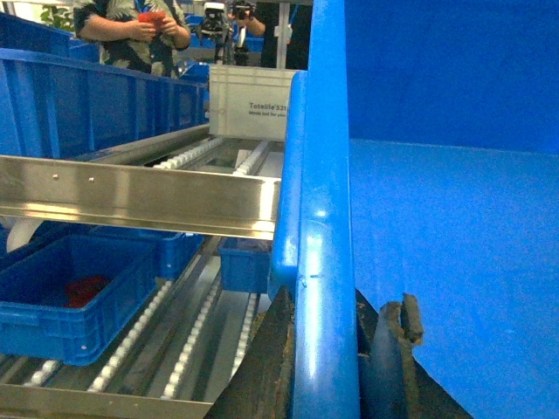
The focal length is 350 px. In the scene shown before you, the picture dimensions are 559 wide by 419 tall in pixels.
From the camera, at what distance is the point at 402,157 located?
29.7cm

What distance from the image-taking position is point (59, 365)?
2.915 feet

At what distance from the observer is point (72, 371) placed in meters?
0.888

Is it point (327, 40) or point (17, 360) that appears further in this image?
point (17, 360)

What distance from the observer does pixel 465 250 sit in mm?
268

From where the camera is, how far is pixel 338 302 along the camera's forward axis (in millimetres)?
82

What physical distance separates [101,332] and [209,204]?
1.862 ft

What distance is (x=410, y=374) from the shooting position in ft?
0.219

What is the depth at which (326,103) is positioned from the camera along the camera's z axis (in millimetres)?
121

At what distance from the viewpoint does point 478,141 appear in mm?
305

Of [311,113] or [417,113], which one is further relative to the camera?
[417,113]

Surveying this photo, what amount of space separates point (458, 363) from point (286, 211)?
7.54 inches

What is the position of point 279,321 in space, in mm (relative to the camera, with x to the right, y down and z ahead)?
(-2, 25, 83)

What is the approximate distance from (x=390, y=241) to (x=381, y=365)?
7.85 inches

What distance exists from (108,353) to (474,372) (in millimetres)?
992

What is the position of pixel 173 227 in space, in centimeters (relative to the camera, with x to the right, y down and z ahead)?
(-18.7, 1.6, 57.2)
